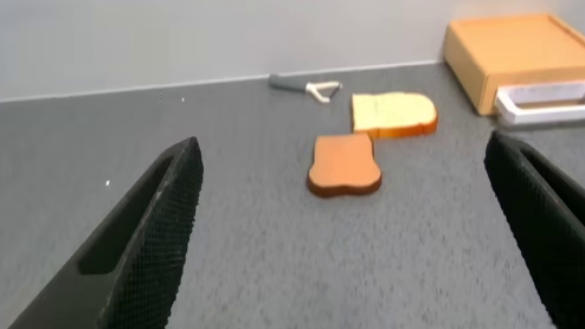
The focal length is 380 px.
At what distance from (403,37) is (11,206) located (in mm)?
710

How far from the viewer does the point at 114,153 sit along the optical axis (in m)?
0.645

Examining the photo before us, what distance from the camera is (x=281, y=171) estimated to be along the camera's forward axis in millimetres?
556

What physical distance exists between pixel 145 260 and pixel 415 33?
74.7 centimetres

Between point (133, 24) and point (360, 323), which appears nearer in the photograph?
point (360, 323)

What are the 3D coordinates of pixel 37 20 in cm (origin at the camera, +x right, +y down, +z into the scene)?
(-48.0, -27.1, 74.2)

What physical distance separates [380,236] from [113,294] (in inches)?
15.80

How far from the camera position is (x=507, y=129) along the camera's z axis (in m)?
0.564

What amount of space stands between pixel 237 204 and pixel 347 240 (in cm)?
15.9

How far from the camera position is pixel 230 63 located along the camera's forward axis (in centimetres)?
77.7

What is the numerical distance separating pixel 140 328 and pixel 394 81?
0.700 meters

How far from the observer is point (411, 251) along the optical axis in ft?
1.383

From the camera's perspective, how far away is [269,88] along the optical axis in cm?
75.1

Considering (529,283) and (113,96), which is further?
(113,96)

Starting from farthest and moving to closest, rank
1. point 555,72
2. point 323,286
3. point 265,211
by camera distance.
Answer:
point 555,72 → point 265,211 → point 323,286

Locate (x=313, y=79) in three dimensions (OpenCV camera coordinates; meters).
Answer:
(0.042, -0.167, 0.754)

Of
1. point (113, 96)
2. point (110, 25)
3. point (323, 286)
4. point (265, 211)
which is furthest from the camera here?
point (113, 96)

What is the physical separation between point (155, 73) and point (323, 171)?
0.473m

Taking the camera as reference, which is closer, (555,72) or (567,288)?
(567,288)

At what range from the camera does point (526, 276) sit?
0.378 m

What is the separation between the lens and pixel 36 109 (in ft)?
2.628

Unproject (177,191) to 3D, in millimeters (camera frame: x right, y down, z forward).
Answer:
(-30, 7, 100)

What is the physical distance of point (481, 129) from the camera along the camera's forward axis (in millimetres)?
572
